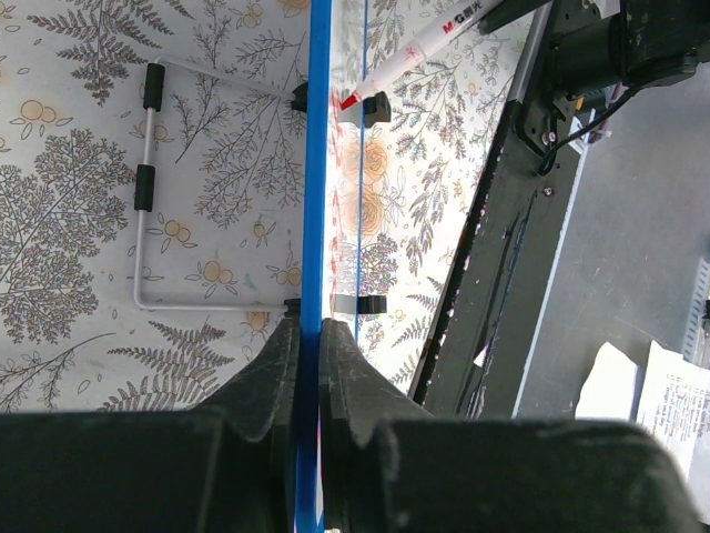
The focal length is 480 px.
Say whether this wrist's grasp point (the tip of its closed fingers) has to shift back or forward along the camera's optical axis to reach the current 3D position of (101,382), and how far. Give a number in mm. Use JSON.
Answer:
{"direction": "forward", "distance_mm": 114}

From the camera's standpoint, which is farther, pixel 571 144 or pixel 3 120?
pixel 571 144

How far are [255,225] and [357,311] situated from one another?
0.09m

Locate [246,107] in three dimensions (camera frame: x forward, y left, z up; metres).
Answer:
(0.315, 0.073, 0.106)

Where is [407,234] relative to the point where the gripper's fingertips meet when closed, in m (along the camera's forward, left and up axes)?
(0.252, -0.055, 0.046)

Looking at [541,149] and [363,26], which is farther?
[541,149]

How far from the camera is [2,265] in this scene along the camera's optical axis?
235 mm

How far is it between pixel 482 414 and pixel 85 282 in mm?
357

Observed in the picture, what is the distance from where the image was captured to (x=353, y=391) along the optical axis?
8.7 centimetres

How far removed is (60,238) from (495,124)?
1.260 ft

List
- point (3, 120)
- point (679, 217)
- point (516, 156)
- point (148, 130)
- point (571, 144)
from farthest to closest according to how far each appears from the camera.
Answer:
point (679, 217) → point (571, 144) → point (516, 156) → point (148, 130) → point (3, 120)

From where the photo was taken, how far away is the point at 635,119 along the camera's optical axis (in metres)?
0.62

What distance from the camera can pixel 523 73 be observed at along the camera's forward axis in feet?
1.58

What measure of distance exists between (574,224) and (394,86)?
27.5cm

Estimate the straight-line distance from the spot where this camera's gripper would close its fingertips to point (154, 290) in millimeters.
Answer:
171

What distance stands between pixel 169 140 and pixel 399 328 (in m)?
0.23

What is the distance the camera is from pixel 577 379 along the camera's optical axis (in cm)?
54.6

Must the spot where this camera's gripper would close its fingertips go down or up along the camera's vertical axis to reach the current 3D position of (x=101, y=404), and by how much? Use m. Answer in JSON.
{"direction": "down", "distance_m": 0.059}

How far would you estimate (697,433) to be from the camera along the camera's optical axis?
709 mm

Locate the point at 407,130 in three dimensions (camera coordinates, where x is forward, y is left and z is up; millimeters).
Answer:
(400, -43, 112)

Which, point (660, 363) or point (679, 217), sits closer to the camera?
point (660, 363)

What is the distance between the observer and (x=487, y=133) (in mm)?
458

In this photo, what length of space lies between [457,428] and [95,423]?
2.5 centimetres

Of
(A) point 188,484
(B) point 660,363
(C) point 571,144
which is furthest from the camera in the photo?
(B) point 660,363

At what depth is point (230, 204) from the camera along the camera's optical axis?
308mm

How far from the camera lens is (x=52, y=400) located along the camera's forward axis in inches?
9.77

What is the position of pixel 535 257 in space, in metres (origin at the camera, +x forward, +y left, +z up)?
(0.500, -0.183, 0.009)
